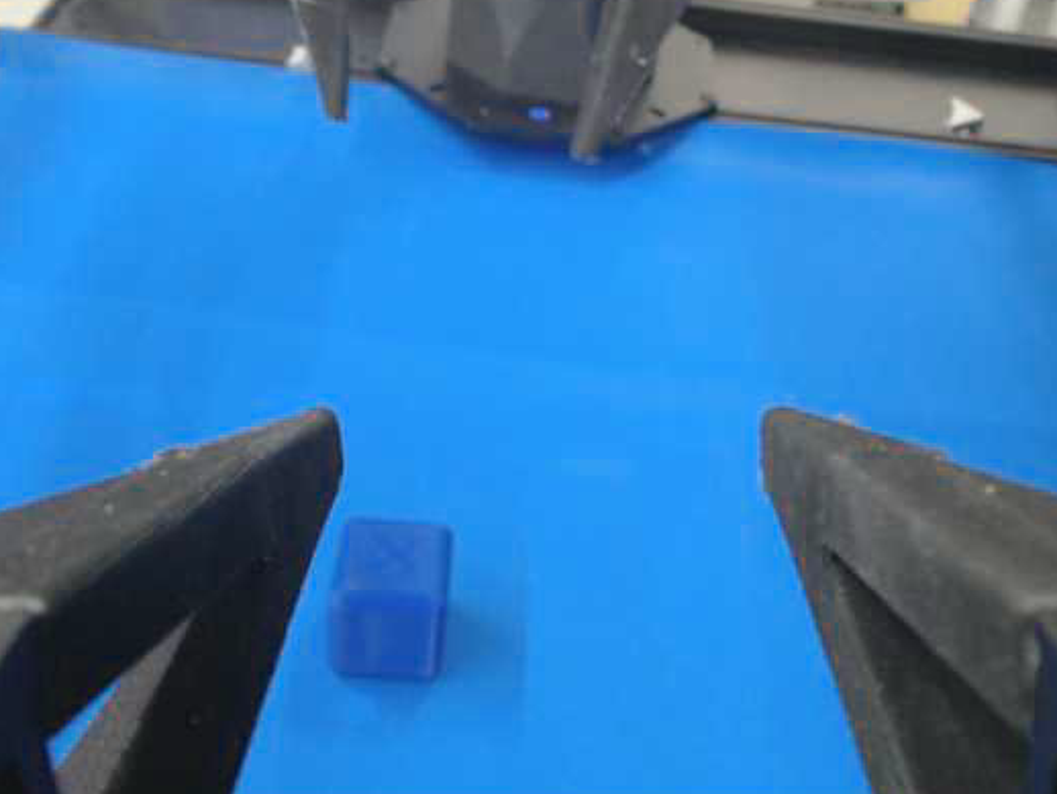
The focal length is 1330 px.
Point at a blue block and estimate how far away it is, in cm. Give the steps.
Location: (394, 566)
Edges: (382, 676), (394, 522)
Size in pixels = √((394 − 382)² + (676 − 522)²) = 154 px
Real size ≈ 5.3 cm
Depth = focal length × real size / size in pixels = 1330 × 5.3 / 154 = 45.8 cm
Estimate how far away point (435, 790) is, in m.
0.43
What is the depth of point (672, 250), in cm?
68.0
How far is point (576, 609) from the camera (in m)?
0.50
